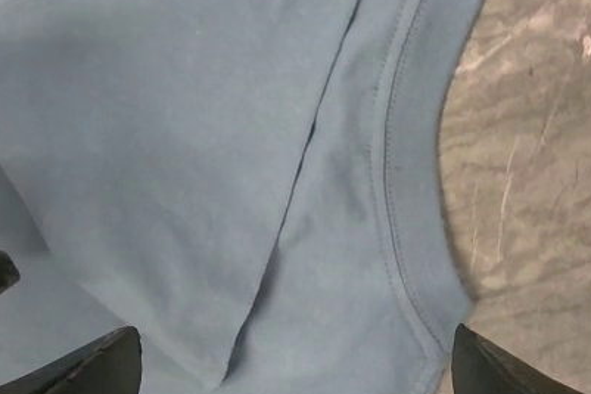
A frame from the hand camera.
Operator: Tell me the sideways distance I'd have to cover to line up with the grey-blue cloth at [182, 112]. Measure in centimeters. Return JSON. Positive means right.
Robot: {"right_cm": -5.6}
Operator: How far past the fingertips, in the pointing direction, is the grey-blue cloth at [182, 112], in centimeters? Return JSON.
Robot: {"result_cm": 14.0}
